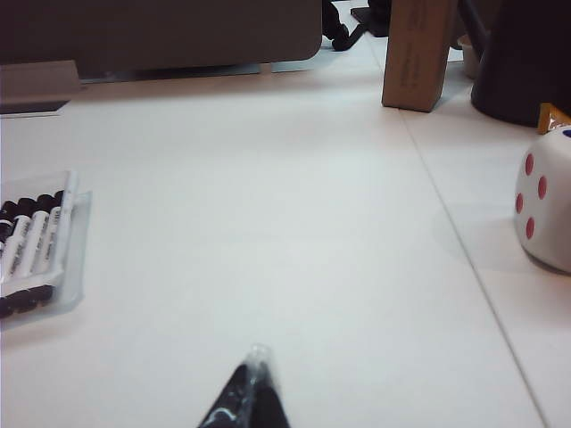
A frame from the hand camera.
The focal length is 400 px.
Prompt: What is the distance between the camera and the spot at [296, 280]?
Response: 12.0 in.

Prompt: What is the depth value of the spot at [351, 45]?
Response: 34.8 in.

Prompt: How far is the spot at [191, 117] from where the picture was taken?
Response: 23.4 in.

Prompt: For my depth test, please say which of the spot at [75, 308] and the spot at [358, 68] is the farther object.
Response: The spot at [358, 68].

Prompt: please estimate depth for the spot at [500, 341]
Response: 9.8 in.

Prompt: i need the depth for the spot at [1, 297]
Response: 10.5 in.

